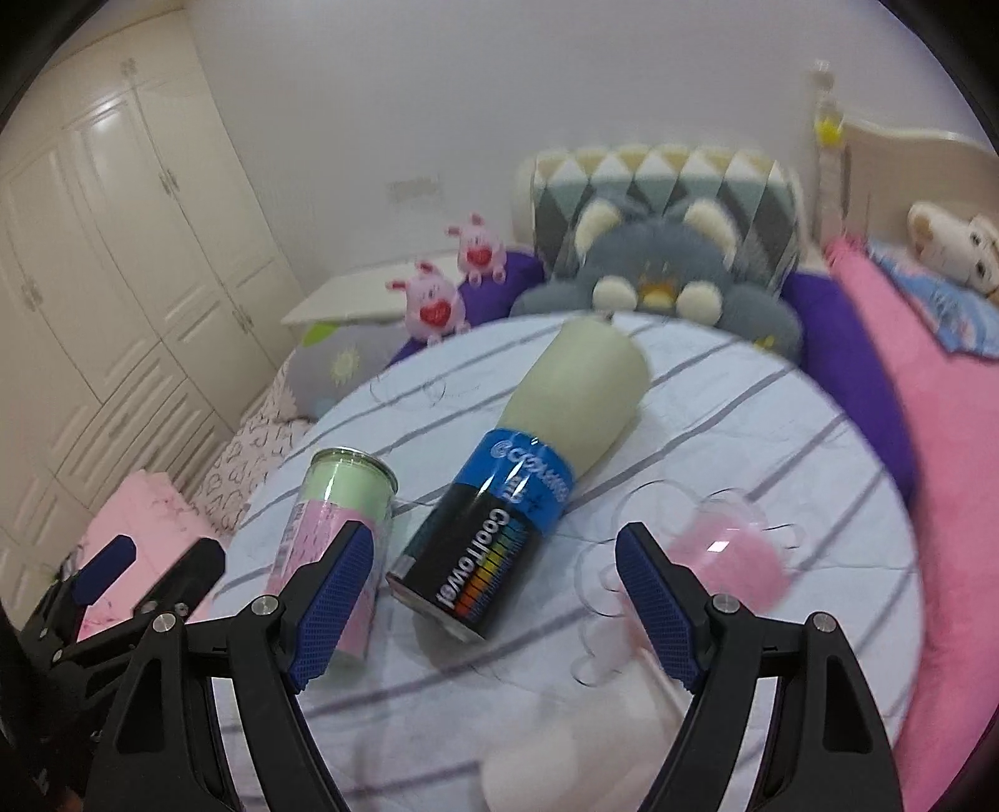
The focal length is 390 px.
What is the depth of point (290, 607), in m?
0.075
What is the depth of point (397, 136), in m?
1.002
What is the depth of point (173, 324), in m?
1.223
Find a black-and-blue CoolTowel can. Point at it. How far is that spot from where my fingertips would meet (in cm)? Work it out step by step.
Where the fingertips would meet: pixel (495, 534), depth ~ 12.9 cm
Black-and-blue CoolTowel can: pixel (456, 571), depth ~ 17.5 cm
Forward = object depth - fingertip depth = 17.5 - 12.9 = 4.6 cm
Right of the fingertips ~ -1.8 cm
Down from the fingertips ~ 3.1 cm
Total distance = sqrt(forward**2 + right**2 + down**2) = sqrt(4.6**2 + (-1.8)**2 + 3.1**2) = 5.8 cm
